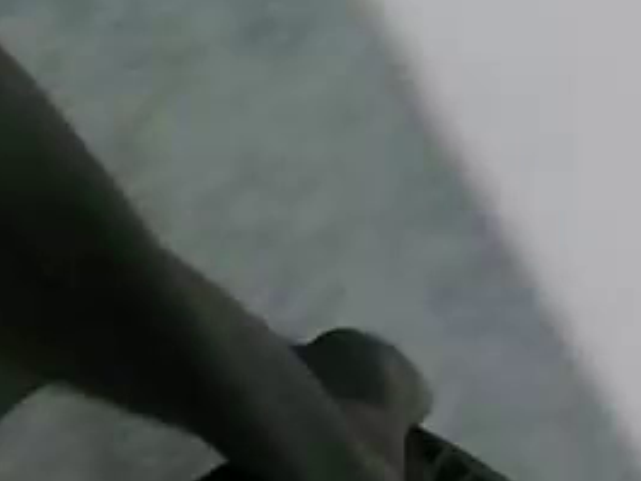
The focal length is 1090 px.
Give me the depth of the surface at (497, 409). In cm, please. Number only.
37.9

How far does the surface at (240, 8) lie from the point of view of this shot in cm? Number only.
31.4

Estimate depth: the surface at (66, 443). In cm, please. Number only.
26.3

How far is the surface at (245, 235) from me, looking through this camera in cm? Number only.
30.6

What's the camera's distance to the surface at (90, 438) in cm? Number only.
26.7

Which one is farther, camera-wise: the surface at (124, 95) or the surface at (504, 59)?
surface at (504, 59)

